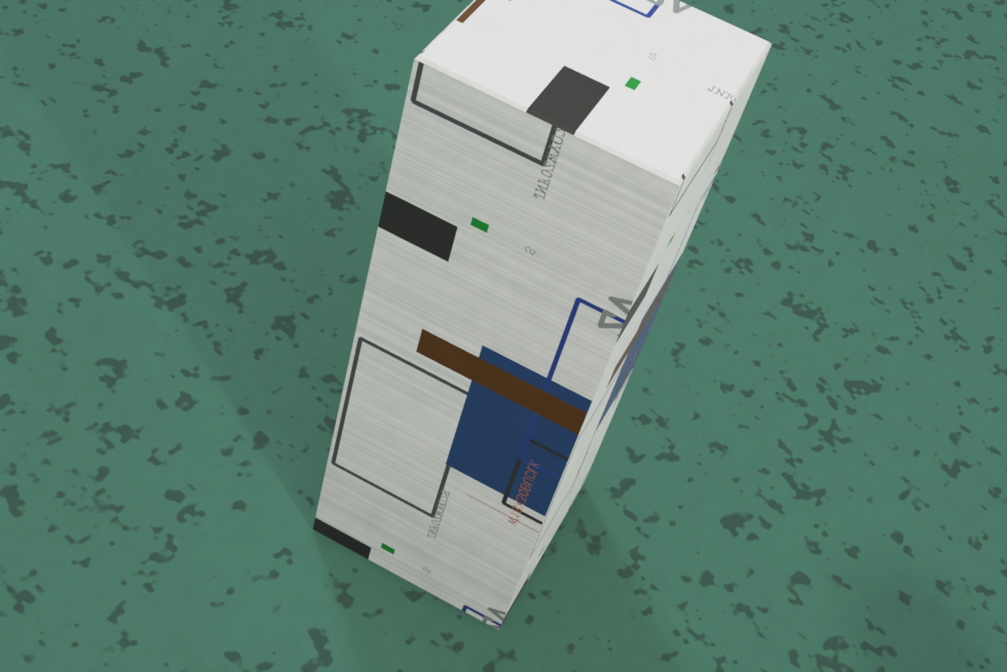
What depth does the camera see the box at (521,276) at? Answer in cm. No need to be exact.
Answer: 36 centimetres
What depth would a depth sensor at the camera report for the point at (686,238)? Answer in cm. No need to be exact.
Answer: 41 centimetres
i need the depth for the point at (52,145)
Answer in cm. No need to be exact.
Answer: 56 centimetres
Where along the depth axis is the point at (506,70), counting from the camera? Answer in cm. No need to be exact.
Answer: 34 centimetres
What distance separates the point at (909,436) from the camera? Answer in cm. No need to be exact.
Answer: 55 centimetres
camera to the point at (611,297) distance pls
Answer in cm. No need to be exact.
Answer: 35 centimetres
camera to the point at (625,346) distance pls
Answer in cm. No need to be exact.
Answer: 39 centimetres
